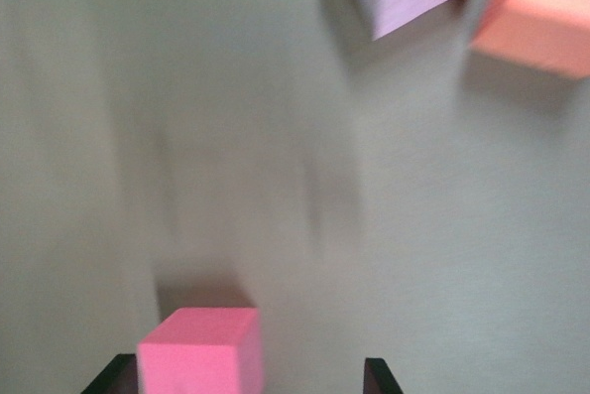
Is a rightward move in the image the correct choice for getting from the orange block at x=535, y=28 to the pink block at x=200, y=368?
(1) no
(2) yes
(1)
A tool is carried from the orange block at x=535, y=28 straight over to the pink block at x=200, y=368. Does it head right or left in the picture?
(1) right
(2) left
(2)
